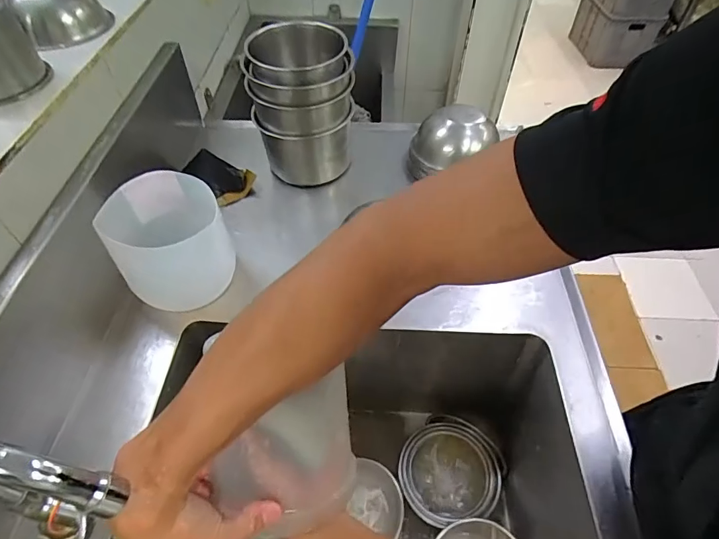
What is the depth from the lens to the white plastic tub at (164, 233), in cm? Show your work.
Edges: (133, 178), (208, 305)
Physical size across the view ≈ 20.8 cm
Apparent size = √((208 - 133)² + (305 - 178)²) = 147 px
Focal length ≈ 430 px
Distance = focal length × physical size / apparent size = 430 × 20.8 / 147 = 60.8 cm
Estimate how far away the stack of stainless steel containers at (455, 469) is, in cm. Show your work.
Edges: (442, 422), (442, 529)
Physical size across the view ≈ 18.4 cm
Apparent size = 529 - 422 = 107 px
Distance = focal length × physical size / apparent size = 430 × 18.4 / 107 = 73.9 cm
